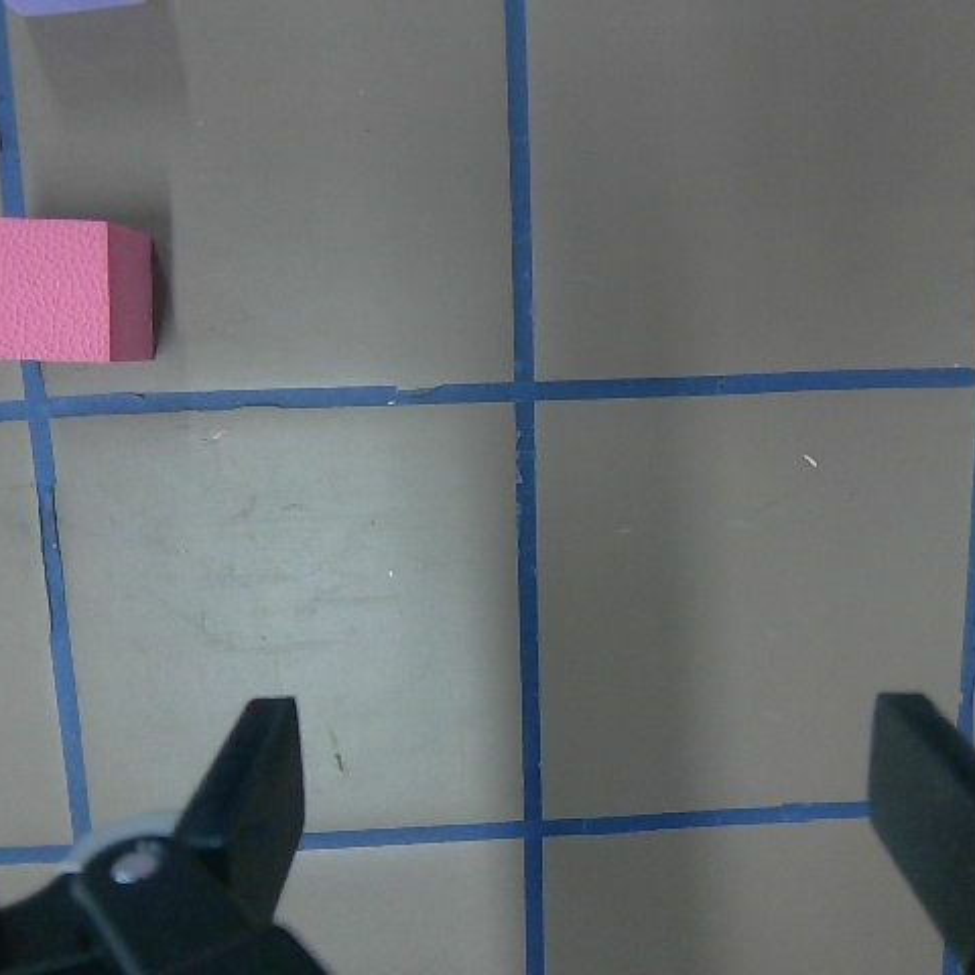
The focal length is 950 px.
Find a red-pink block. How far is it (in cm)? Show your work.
Position in the image: (59, 289)
Opposite edges: (57, 220), (57, 360)
Size in pixels = 360 - 220 = 140 px
Real size ~ 5.8 cm
Distance from the camera = focal length * real size / size in pixels = 950 * 5.8 / 140 = 39.4 cm
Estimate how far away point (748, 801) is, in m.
0.521
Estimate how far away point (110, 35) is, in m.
0.438
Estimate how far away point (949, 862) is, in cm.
11.7
